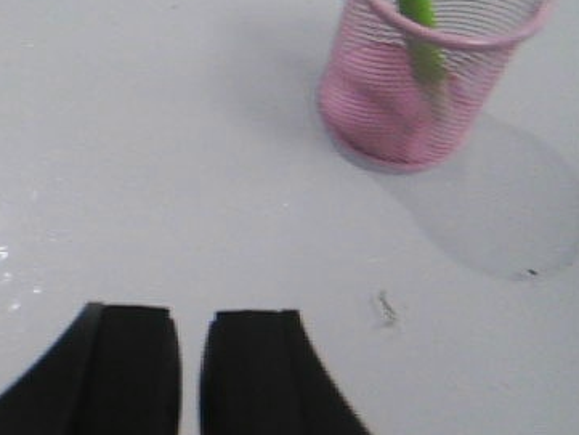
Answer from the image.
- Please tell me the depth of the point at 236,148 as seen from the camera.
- The depth is 15.8 inches.
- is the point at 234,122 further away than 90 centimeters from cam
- nope
